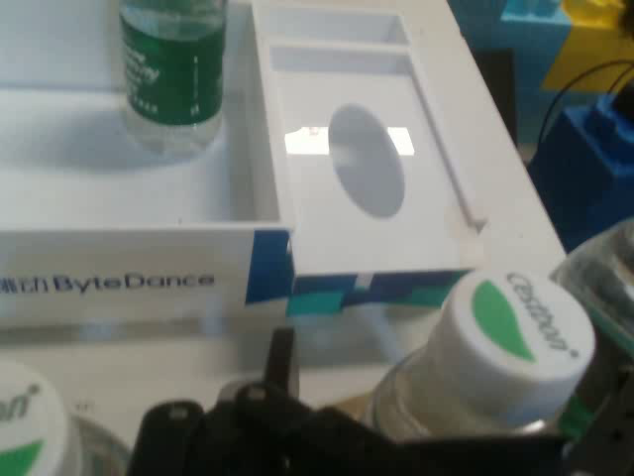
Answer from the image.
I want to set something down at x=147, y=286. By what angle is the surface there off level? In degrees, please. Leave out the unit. 90
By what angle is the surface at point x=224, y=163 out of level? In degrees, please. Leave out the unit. 1
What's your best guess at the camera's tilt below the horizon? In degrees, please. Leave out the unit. 50
